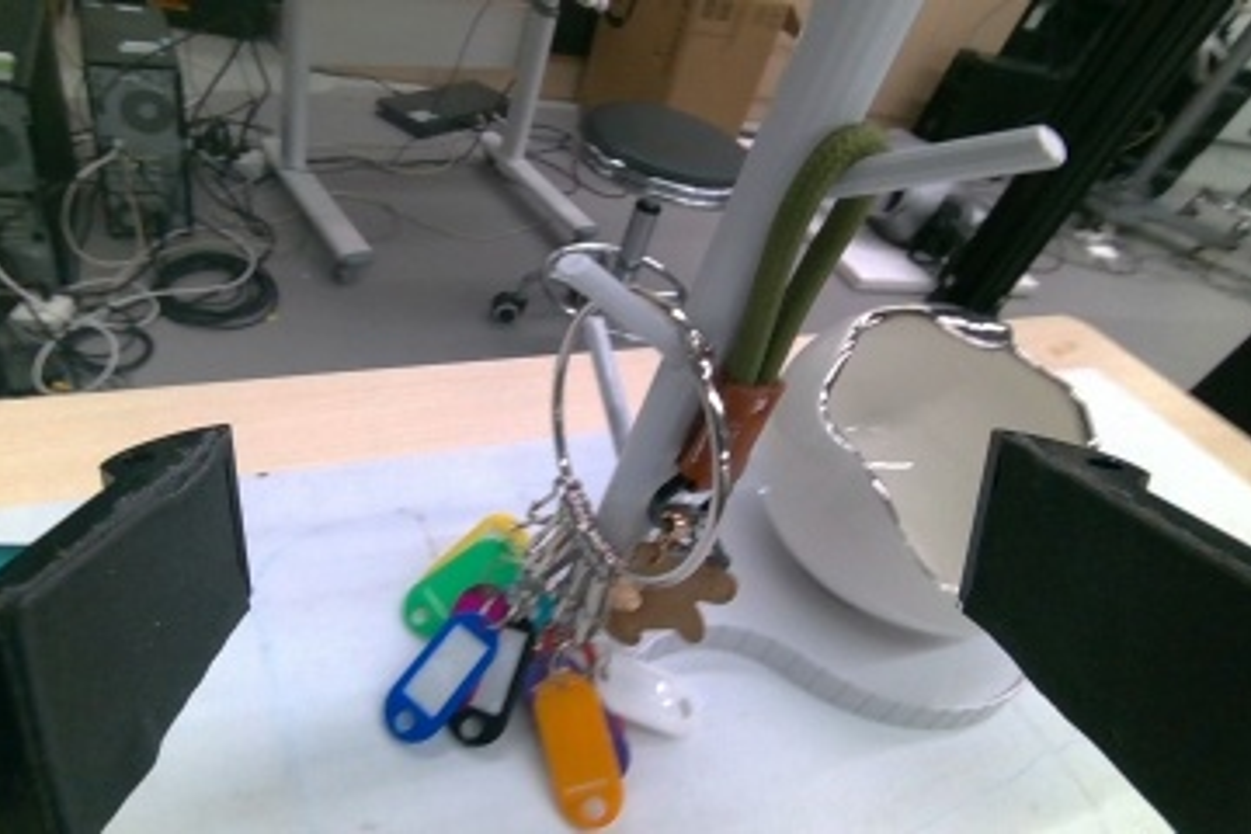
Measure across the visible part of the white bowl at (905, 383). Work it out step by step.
True span ~ 12.5 cm
Opposite edges: (829, 590), (988, 320)
Span in the image = sqrt((988 - 829)**2 + (590 - 320)**2) = 313 px
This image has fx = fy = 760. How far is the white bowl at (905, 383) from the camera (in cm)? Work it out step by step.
Distance = focal length * true span / span in the image = 760 * 12.5 / 313 = 30.4 cm
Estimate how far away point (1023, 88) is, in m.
2.712
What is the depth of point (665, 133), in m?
1.272
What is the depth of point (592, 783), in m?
0.239
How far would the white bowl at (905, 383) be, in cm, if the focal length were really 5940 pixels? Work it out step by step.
Distance = focal length * true span / span in the image = 5940 * 12.5 / 313 = 237.2 cm
